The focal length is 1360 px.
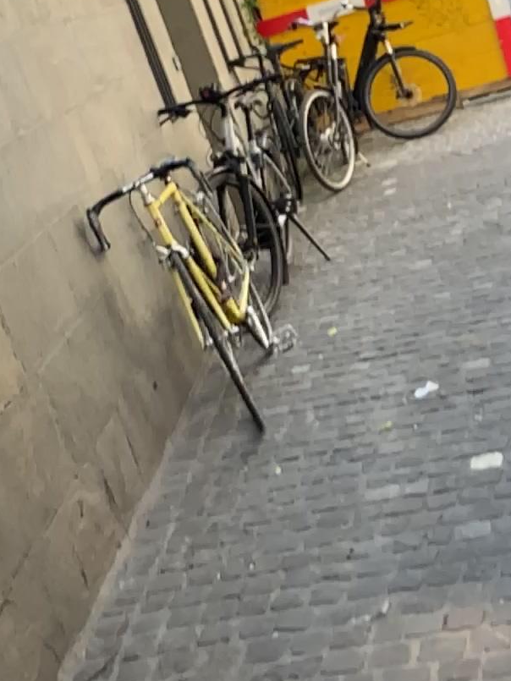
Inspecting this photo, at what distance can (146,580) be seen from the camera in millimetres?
3679

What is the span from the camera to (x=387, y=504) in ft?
12.3

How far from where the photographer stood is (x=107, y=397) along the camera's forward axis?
4.30 metres

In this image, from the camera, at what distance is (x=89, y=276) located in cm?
448

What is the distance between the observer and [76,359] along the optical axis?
13.4 feet

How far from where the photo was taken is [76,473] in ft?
12.5
